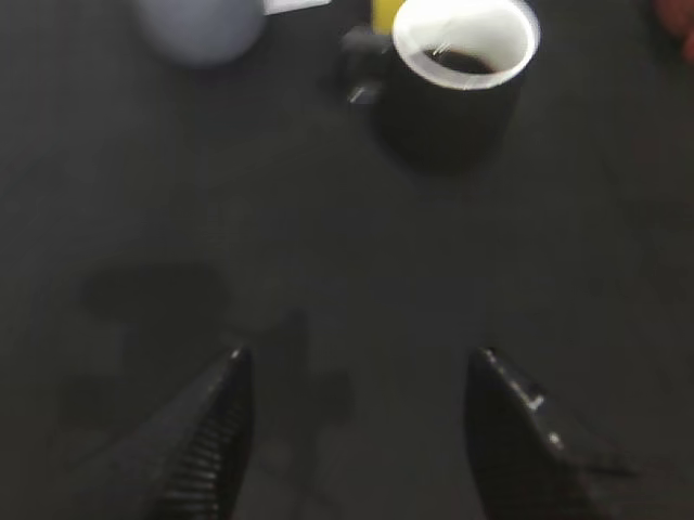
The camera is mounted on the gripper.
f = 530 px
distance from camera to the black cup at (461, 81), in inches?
Approximately 12 in.
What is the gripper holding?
Nothing, it's empty.
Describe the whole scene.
A dark tabletop fills most of the view, with two dark ridged gripper fingers at the bottom edge. Near the top is a black mug with a white rim and dark inside, next to something yellow. A blurry grey object and a bit of something white are at the top left, and something red is at the top right corner.
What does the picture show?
It shows an open gripper over a dark surface, with a black mug with a white rim and a few partly visible objects near the top edge.
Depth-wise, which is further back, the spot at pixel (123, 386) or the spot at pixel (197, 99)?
My answer is the spot at pixel (197, 99).
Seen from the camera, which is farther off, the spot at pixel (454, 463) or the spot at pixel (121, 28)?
Looks like the spot at pixel (121, 28).
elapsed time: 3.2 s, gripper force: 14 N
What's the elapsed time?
The elapsed time is 3.2 s.
